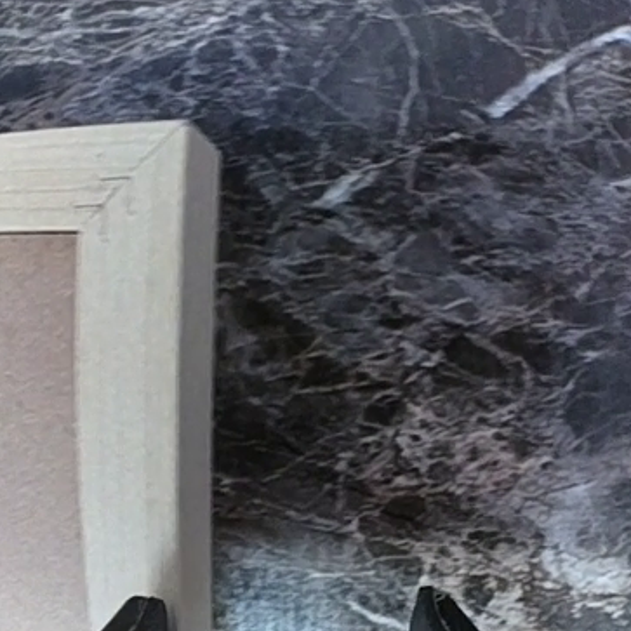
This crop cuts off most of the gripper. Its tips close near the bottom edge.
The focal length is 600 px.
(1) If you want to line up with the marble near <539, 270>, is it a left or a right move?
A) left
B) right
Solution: B) right
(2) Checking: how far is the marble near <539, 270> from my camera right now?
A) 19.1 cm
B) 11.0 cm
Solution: B) 11.0 cm
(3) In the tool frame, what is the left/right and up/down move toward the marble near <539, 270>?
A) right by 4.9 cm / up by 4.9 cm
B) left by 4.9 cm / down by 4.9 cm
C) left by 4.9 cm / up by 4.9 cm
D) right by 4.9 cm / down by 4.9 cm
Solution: A) right by 4.9 cm / up by 4.9 cm
